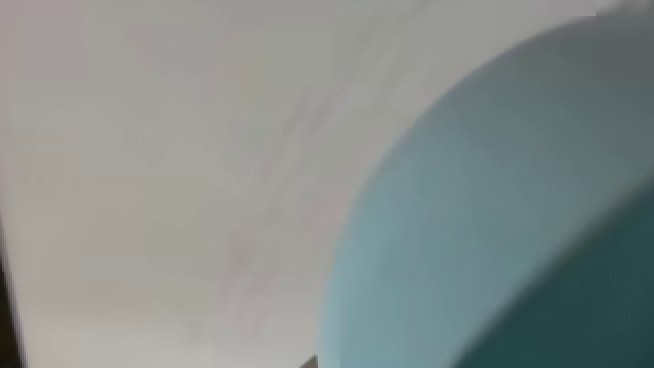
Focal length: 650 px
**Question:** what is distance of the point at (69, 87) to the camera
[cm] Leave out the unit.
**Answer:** 42.4

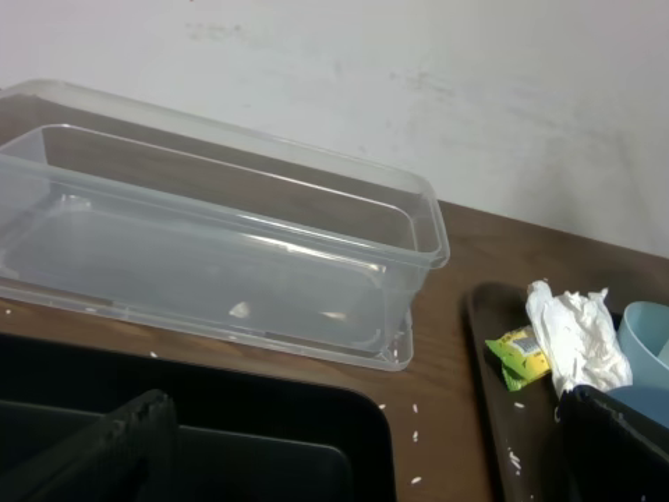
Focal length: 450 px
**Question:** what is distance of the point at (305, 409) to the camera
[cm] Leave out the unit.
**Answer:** 25.2

